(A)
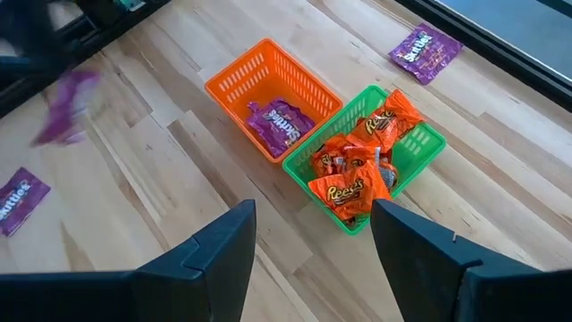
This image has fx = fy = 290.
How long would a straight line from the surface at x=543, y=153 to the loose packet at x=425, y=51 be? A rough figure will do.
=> 0.20 m
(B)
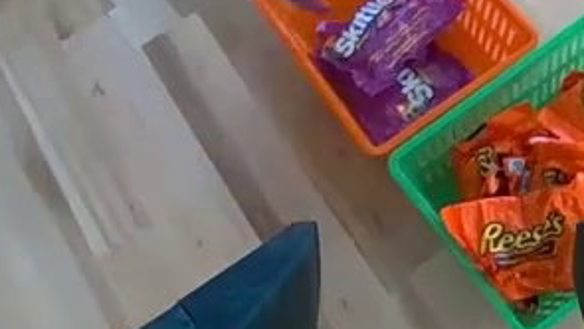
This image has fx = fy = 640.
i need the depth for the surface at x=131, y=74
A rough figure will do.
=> 0.45 m
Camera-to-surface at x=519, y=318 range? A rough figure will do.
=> 0.30 m
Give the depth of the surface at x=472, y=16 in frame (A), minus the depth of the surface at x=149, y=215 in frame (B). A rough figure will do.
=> 1.08 m
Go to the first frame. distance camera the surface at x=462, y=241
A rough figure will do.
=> 0.07 m
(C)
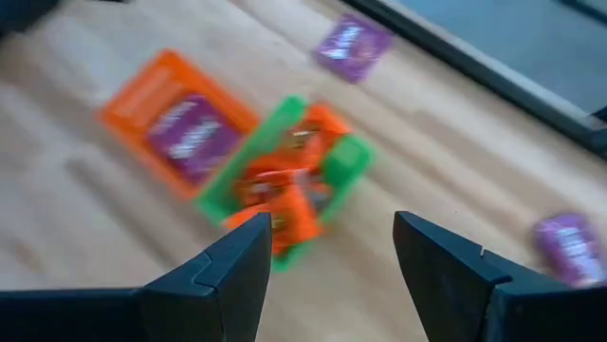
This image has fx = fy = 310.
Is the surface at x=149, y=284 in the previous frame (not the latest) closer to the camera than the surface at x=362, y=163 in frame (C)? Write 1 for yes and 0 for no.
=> 0
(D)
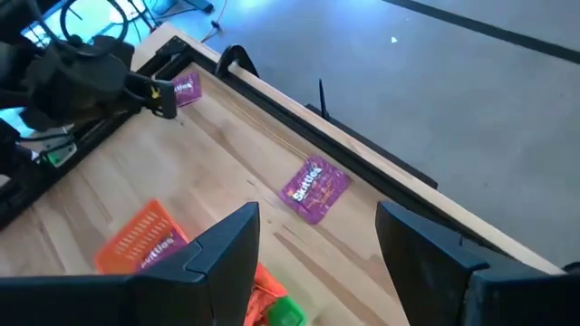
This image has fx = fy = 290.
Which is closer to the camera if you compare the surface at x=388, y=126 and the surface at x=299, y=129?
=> The surface at x=299, y=129
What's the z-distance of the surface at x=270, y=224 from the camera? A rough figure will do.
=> 0.42 m
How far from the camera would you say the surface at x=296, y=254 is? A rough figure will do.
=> 0.39 m
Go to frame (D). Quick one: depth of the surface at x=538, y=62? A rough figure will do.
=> 1.40 m
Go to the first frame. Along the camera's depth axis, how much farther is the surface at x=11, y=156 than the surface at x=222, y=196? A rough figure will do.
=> 0.06 m
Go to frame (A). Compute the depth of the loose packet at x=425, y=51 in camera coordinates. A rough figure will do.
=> 0.42 m
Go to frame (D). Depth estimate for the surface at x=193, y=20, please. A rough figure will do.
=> 2.24 m
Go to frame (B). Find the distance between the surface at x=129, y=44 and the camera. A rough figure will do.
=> 0.46 m
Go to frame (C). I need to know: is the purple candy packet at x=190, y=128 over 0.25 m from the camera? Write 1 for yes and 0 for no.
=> 1
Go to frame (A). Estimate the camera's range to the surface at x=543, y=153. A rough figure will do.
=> 0.36 m
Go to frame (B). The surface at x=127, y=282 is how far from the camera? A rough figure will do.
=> 0.40 m
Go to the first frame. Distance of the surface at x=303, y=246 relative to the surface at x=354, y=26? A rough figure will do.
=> 0.35 m
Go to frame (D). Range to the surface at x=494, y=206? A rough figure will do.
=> 1.16 m
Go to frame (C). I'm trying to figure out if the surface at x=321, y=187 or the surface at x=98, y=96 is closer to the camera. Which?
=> The surface at x=321, y=187
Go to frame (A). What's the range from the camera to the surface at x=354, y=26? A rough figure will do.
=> 0.46 m
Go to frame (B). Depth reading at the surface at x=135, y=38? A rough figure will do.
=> 0.46 m
